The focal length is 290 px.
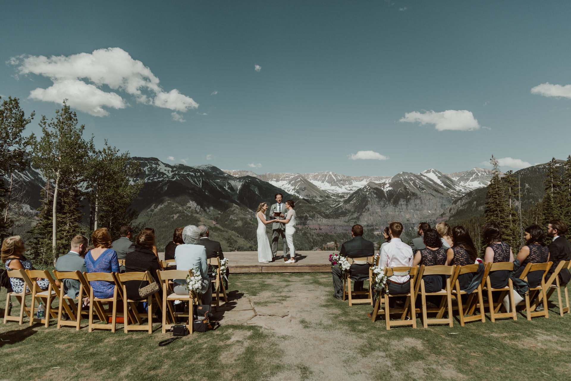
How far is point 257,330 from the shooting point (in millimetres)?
5230

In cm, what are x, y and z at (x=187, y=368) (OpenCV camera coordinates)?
(-128, 232, 384)

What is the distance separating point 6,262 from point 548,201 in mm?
72245

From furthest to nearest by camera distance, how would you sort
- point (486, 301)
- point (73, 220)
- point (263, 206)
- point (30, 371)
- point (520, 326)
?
point (73, 220) → point (263, 206) → point (486, 301) → point (520, 326) → point (30, 371)

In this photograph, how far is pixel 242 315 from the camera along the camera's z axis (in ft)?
20.1

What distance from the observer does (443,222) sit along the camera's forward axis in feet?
23.2

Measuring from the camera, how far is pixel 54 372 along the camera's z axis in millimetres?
3756

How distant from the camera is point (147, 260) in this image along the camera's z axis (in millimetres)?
5309

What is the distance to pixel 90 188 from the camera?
111 ft

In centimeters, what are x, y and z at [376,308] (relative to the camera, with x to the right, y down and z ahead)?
(168, 219, 548)

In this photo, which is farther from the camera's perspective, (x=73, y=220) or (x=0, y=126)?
(x=73, y=220)

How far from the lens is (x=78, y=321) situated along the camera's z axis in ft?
17.1

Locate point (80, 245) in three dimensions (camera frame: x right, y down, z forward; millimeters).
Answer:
(-4214, 1129, 6070)

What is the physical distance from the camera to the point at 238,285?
29.4ft

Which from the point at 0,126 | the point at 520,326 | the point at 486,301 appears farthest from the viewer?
the point at 0,126

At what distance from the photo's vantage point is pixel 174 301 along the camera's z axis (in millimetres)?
5953

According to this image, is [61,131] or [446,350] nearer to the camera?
[446,350]

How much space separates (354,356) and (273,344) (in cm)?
124

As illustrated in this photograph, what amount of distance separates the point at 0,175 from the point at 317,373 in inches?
1393

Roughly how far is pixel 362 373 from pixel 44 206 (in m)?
43.9

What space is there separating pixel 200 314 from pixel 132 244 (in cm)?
284

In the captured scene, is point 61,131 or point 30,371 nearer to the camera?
point 30,371

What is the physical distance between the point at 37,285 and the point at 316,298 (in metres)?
5.90
